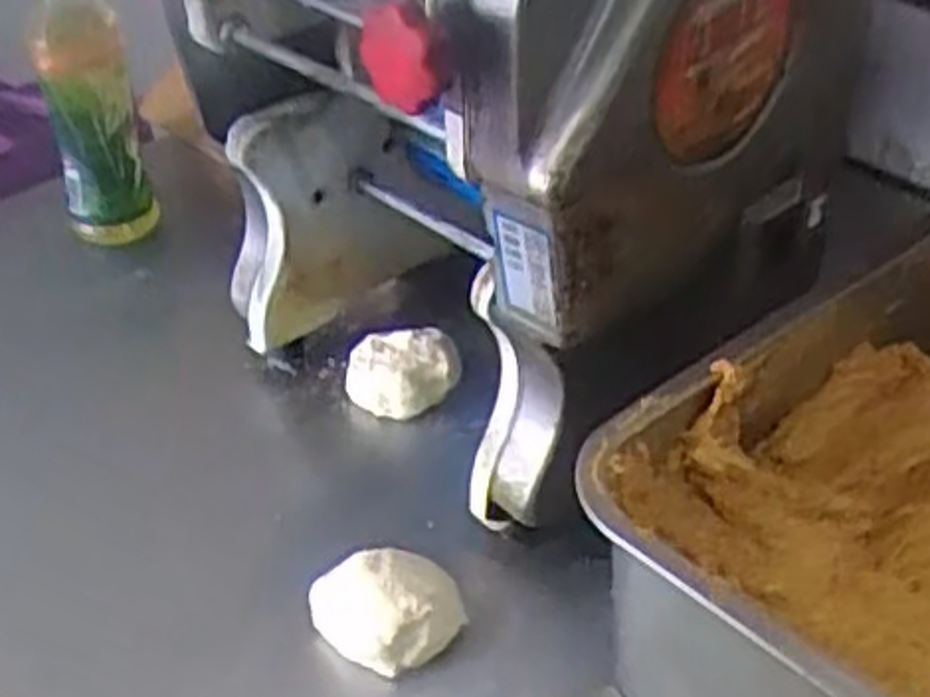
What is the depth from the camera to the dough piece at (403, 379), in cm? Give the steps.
Edges: (345, 372), (462, 372)
Actual size parallel to the image plane ≈ 7.7 cm
Size in the image = 462 - 345 = 117 px
Focal length ≈ 1200 px
Depth = focal length · actual size / size in the image = 1200 · 7.7 / 117 = 79.0 cm
